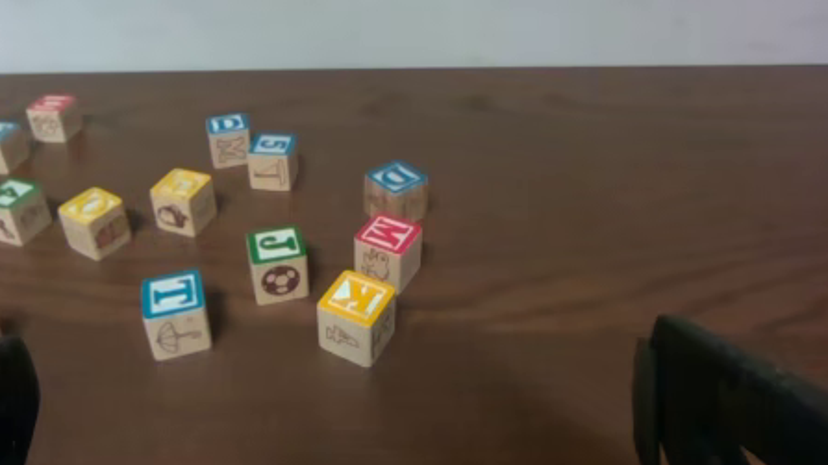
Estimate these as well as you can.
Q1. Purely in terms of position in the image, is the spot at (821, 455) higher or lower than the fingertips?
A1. Lower

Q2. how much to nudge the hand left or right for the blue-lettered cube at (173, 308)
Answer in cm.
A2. 7.6 cm left

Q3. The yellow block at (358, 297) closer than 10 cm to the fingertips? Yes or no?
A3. No

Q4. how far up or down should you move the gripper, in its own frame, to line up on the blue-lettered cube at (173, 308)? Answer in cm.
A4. 11.7 cm down

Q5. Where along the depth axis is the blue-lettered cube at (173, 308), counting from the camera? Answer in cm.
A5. 29.7 cm

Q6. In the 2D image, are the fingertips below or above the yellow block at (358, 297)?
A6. Below

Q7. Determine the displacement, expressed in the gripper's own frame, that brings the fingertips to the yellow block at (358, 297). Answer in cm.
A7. 1.5 cm right, then 11.3 cm down, then 17.2 cm forward

